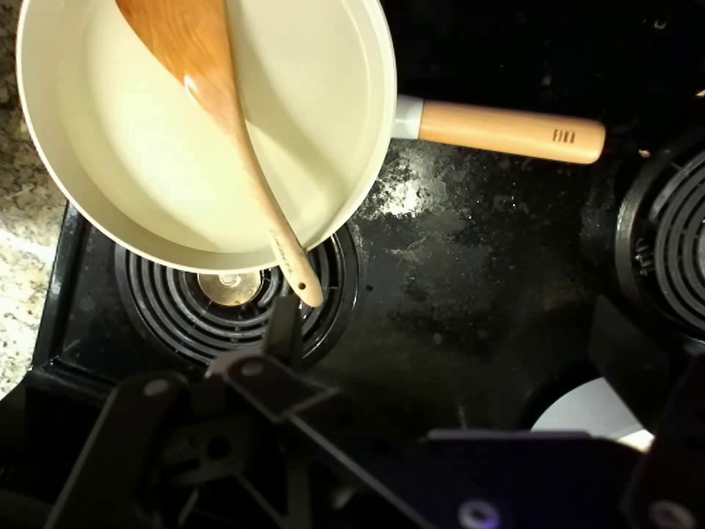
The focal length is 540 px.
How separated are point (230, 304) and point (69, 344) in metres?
0.18

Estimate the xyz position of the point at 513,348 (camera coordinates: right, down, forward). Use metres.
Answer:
(0.156, 0.082, 0.523)

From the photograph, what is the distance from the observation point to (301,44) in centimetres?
42.7

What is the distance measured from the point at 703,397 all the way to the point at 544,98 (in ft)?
1.31

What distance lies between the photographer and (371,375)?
0.54m

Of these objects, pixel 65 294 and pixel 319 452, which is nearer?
pixel 319 452

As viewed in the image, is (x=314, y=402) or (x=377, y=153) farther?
(x=377, y=153)

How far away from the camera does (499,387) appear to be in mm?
537

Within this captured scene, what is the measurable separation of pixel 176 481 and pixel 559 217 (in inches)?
17.42

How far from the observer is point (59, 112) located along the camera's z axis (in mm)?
435

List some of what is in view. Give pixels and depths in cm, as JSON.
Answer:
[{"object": "wooden spoon", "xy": [228, 110], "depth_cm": 42.1}, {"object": "pan", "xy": [53, 88], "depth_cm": 42.8}]

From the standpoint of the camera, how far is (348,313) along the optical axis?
51.8cm

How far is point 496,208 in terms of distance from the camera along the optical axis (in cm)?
48.3

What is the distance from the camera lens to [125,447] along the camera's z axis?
0.09m

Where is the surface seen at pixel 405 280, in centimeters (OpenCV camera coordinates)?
(5.0, 1.5, 50.8)

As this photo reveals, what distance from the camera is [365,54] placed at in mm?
421

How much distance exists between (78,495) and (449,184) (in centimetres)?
43.2

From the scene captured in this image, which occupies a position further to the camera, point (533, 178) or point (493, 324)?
point (493, 324)
